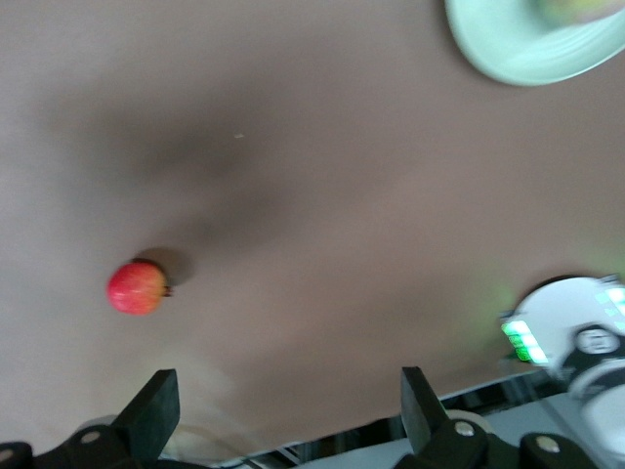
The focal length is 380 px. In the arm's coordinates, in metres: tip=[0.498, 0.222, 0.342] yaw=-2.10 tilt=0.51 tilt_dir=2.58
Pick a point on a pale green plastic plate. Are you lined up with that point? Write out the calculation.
Pale green plastic plate: pixel (504, 36)
Where the gripper would land: (306, 116)
Offset right in the image ≈ 0.205 m
Offset up in the image ≈ 0.086 m
Image right, in the arm's axes = (cos(yaw), sin(yaw)) = (cos(-2.10), sin(-2.10)) = (-0.505, -0.863)
Image up, in the arm's axes = (-sin(yaw), cos(yaw)) = (0.863, -0.505)
Move = offset right × image right + offset up × image up = 0.205 × (-0.505, -0.863) + 0.086 × (0.863, -0.505) = (-0.029, -0.220) m
Goal = tip + move = (0.498, 0.222) + (-0.029, -0.220) = (0.469, 0.002) m
Distance to move = √((-0.029)² + (-0.220)²) = 0.222 m
Lined up (within 0.02 m)? 0.222 ≥ 0.02, so no
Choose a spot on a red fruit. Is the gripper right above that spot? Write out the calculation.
Red fruit: pixel (138, 287)
Where the gripper would land: (306, 116)
Offset right in the image ≈ -0.232 m
Offset up in the image ≈ -0.212 m
Image right, in the arm's axes = (cos(yaw), sin(yaw)) = (cos(-2.10), sin(-2.10)) = (-0.505, -0.863)
Image up, in the arm's axes = (-sin(yaw), cos(yaw)) = (0.863, -0.505)
Move = offset right × image right + offset up × image up = -0.232 × (-0.505, -0.863) + (-0.212) × (0.863, -0.505) = (-0.066, 0.307) m
Goal = tip + move = (0.498, 0.222) + (-0.066, 0.307) = (0.432, 0.529) m
Distance to move = √((-0.066)² + 0.307²) = 0.314 m
Lined up (within 0.02 m)? 0.314 ≥ 0.02, so no
